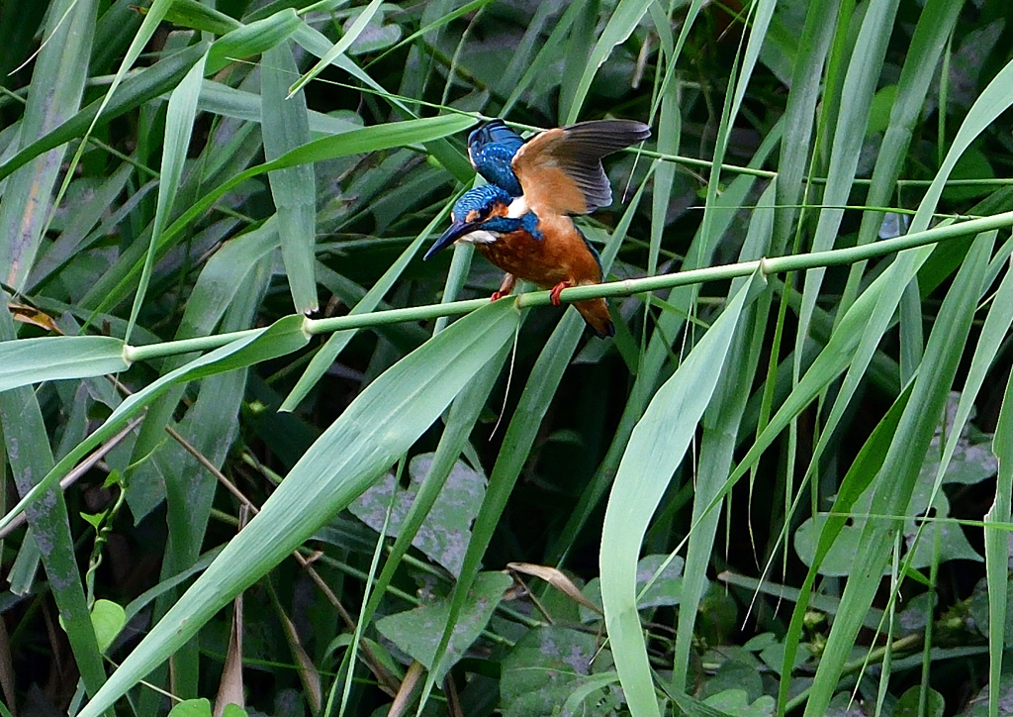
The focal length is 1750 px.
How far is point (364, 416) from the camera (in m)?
1.03
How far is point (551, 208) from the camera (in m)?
1.32
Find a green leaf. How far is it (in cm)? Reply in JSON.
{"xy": [293, 177], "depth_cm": 128.4}
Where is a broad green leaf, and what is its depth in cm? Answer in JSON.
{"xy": [303, 157], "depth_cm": 106.7}
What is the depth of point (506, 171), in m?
1.30
